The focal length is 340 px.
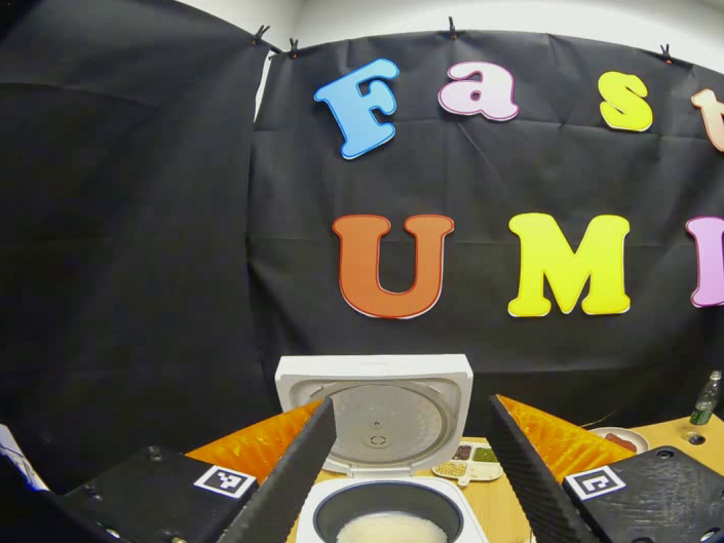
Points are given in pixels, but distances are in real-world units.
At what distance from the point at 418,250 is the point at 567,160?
48.4 centimetres

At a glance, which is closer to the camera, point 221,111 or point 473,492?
point 473,492

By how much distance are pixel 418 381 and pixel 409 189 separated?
23.59 inches

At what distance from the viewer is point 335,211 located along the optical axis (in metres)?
0.858

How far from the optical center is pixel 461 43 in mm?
730

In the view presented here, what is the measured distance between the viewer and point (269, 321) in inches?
35.88

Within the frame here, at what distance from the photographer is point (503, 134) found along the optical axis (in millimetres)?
727

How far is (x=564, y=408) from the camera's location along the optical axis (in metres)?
0.679

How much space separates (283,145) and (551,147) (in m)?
0.752

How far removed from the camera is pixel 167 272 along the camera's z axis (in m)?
0.684

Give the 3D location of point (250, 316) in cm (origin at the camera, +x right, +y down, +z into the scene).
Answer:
(-32.2, 14.5, 89.0)

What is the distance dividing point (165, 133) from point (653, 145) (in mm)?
1301

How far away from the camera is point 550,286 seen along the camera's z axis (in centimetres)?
71.3

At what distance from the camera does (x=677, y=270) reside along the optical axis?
22.54 inches

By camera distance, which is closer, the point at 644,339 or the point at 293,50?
the point at 644,339

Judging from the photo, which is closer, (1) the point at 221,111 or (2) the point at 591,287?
(2) the point at 591,287

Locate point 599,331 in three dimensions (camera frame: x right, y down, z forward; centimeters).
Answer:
(59.4, 18.3, 66.3)

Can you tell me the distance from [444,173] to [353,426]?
2.242 feet

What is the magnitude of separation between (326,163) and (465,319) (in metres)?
0.602

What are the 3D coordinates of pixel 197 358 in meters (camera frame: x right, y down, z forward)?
(-0.428, 0.249, 0.737)

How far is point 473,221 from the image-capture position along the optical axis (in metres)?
0.766
